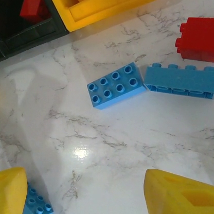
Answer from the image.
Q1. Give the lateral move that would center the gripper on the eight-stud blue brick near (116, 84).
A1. 3.5 cm to the right

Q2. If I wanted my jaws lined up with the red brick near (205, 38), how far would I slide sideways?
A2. 11.0 cm to the right

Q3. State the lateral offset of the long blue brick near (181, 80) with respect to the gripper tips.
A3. 8.9 cm to the right

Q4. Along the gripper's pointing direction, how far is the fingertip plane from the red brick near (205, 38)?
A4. approx. 12.3 cm

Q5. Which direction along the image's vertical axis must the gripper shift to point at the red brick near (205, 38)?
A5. up

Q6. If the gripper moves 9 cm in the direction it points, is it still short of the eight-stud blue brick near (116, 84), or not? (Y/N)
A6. Y

